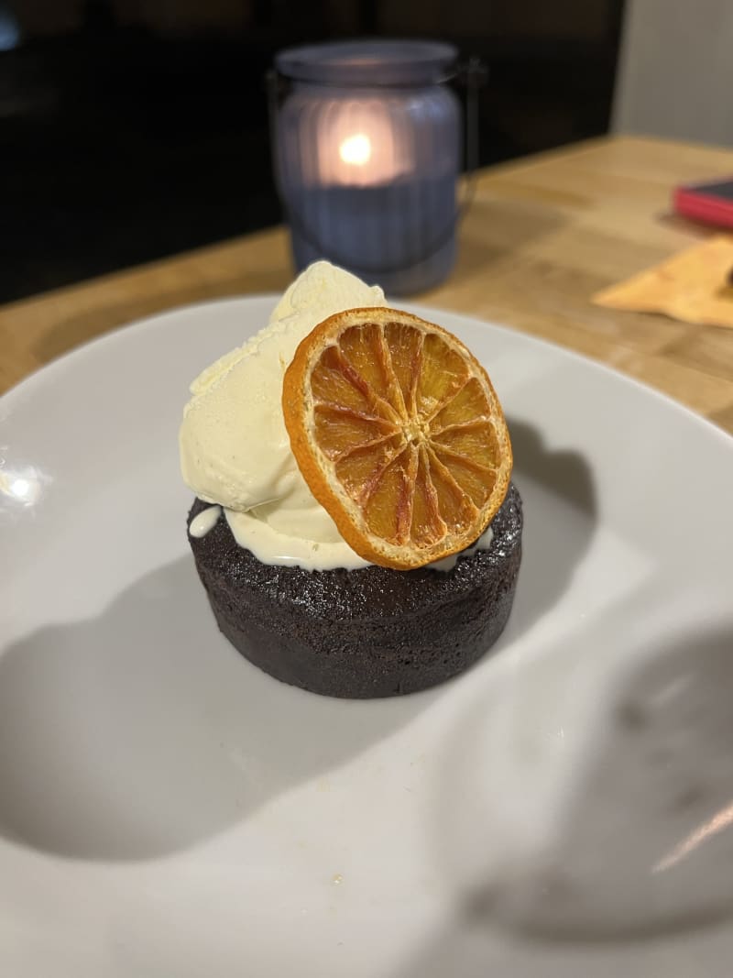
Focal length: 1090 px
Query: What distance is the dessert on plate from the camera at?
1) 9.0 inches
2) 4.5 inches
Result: 1
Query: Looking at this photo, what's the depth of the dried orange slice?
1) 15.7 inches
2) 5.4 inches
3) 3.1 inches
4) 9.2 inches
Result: 4
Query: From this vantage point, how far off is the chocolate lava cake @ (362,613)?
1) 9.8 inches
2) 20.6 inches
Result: 1
